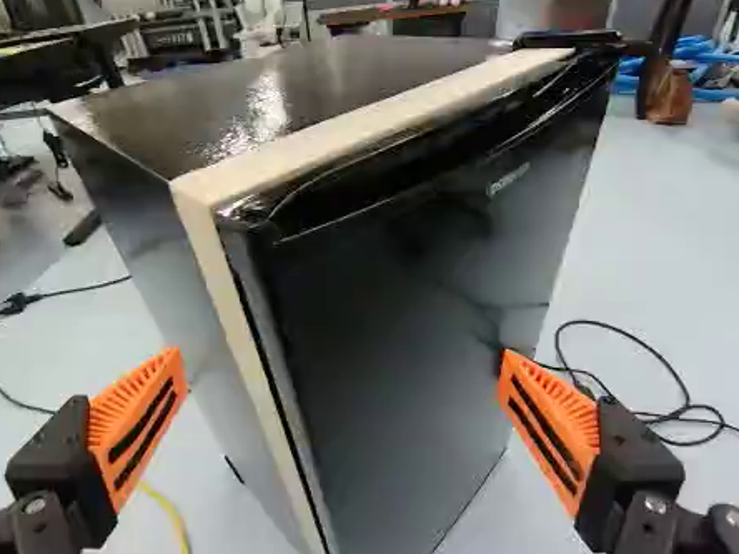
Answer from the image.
The range from the camera to the fridge at (418, 345) is 13.7 inches.
From where the picture was taken, point (431, 323) is about 13.8 inches away.
The depth of point (431, 461) is 20.1 inches.
In this image, the depth of point (624, 185) is roughly 76.0 inches.
